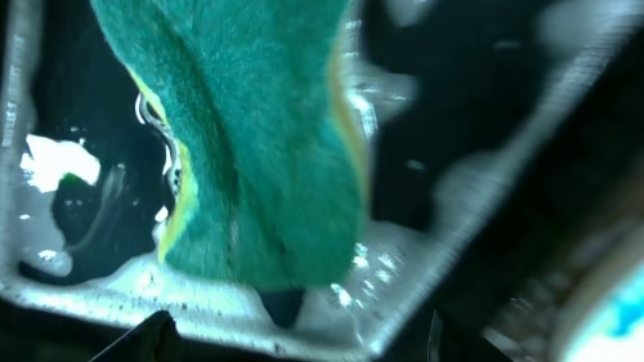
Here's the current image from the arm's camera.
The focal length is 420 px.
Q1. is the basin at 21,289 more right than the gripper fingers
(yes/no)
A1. No.

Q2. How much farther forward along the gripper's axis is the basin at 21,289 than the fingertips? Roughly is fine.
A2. 6 cm.

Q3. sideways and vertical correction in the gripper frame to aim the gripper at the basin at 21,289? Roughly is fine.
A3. Left 11 cm and down 4 cm.

